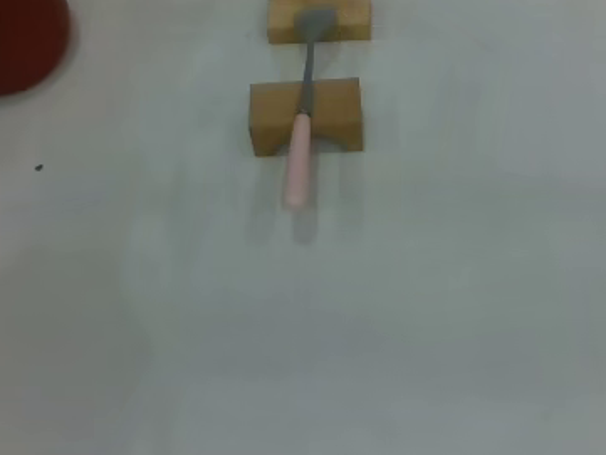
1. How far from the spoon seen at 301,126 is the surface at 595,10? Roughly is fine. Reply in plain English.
The segment joining the surface at 595,10 and the spoon seen at 301,126 has a length of 20 centimeters.
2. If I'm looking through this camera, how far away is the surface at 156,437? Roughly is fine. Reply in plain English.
The distance from the camera to the surface at 156,437 is 49 centimeters.
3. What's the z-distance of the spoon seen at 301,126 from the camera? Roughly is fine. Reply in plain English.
Seen from the camera, the spoon seen at 301,126 lies at a depth of 55 centimeters.
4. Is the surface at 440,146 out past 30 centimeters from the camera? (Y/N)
Y
